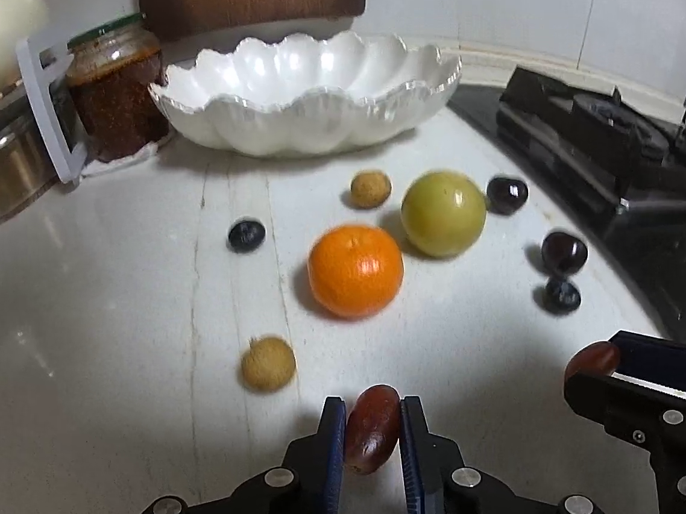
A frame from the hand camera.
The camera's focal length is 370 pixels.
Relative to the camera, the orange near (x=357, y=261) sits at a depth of 16 cm.
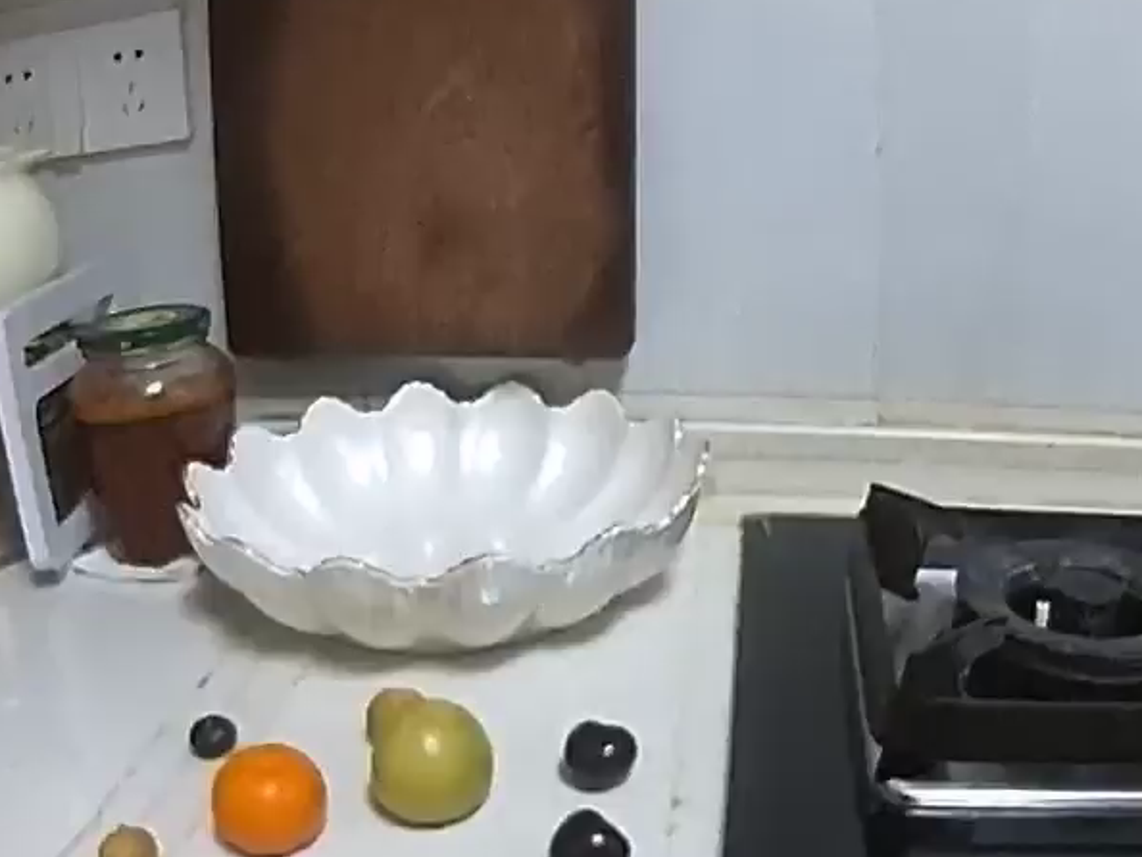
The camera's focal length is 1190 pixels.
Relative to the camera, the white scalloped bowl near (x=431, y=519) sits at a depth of 71 cm.
